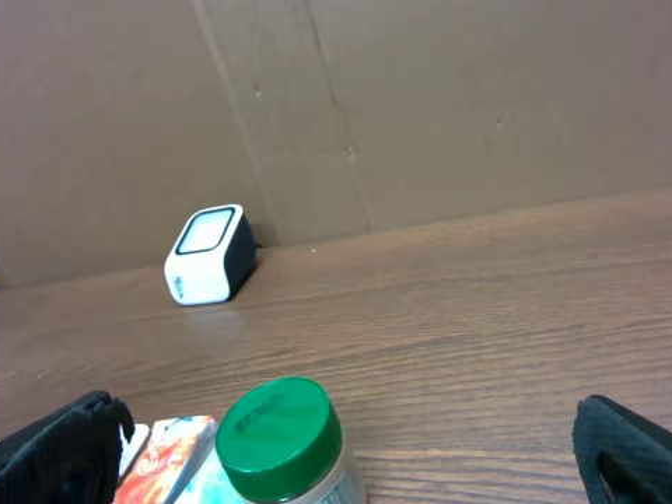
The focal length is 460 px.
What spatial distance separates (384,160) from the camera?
23.84 inches

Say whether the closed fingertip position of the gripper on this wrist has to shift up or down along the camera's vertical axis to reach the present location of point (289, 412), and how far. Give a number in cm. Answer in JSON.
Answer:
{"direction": "down", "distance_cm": 5.4}

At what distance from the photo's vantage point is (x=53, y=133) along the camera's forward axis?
730mm

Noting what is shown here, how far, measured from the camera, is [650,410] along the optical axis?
274mm

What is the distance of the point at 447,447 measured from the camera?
11.75 inches

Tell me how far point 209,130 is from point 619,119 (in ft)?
1.736

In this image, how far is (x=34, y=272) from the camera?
0.902m

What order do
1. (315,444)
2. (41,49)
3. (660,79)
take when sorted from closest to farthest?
1. (315,444)
2. (660,79)
3. (41,49)

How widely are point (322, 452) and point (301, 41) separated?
0.490 meters

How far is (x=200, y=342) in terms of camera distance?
512mm

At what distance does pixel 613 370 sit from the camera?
31.1 cm

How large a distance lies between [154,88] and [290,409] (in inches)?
21.75

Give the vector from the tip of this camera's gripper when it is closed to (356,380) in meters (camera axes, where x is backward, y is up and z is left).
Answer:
(-0.288, -0.073, -0.013)

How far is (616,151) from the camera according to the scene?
20.58 inches

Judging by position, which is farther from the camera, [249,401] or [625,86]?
[625,86]

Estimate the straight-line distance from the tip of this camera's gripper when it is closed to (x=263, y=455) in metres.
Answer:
0.155

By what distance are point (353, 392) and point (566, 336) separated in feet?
0.582

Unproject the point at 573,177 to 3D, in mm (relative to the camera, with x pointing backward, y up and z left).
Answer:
(-550, 93, -296)

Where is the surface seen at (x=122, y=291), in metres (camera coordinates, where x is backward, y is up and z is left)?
(-0.714, -0.061, 0.328)

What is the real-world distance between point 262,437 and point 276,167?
46.8 cm

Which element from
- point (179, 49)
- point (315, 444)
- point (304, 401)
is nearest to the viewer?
point (315, 444)

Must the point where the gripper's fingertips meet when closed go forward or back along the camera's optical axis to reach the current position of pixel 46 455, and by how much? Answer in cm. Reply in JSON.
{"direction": "back", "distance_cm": 1.9}

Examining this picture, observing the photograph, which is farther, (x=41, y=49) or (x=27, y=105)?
(x=27, y=105)

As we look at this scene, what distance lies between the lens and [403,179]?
24.07 inches

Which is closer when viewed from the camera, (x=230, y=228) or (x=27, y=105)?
(x=230, y=228)

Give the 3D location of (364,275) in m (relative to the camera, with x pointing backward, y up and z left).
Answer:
(-0.544, -0.028, -0.035)

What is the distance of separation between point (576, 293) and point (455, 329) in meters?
0.114
